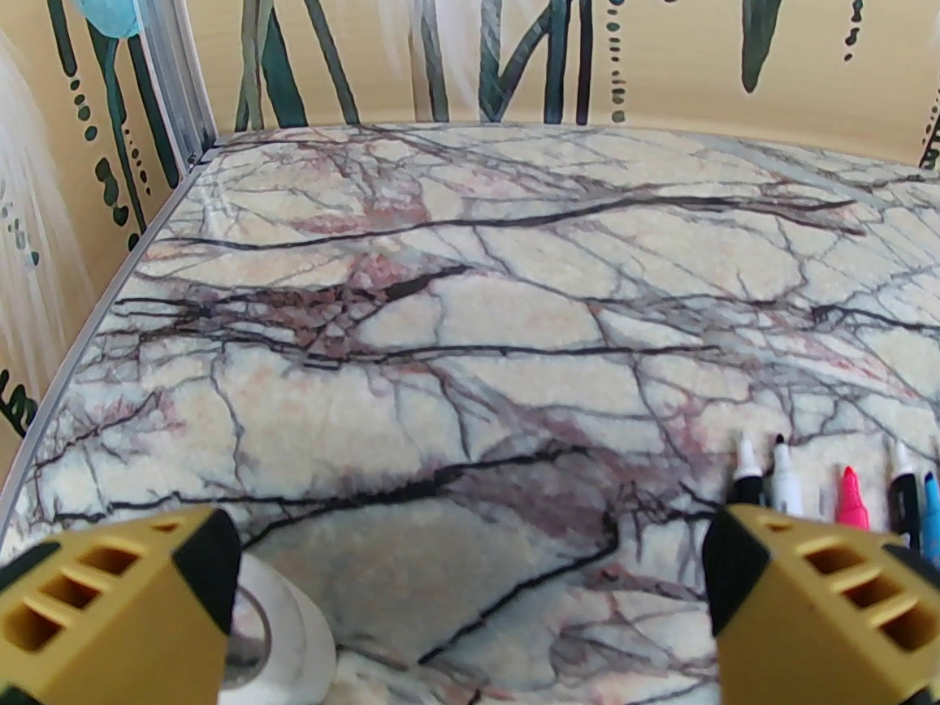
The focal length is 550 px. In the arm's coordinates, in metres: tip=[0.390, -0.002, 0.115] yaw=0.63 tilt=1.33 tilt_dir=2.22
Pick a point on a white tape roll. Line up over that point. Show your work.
White tape roll: pixel (277, 635)
Spot straight below the gripper: (467, 633)
Offset right in the image ≈ -0.058 m
Offset up in the image ≈ -0.012 m
Image right, in the arm's axes = (cos(yaw), sin(yaw)) = (cos(0.63), sin(0.63)) = (0.808, 0.589)
Image up, in the arm's axes = (-sin(yaw), cos(yaw)) = (-0.589, 0.808)
Move = offset right × image right + offset up × image up = -0.058 × (0.808, 0.589) + (-0.012) × (-0.589, 0.808) = (-0.040, -0.044) m
Goal = tip + move = (0.390, -0.002) + (-0.040, -0.044) = (0.350, -0.046) m
Length of the move = √((-0.040)² + (-0.044)²) = 0.059 m
Lined up before moving (within 0.02 m)? 0.059 ≥ 0.02, so no
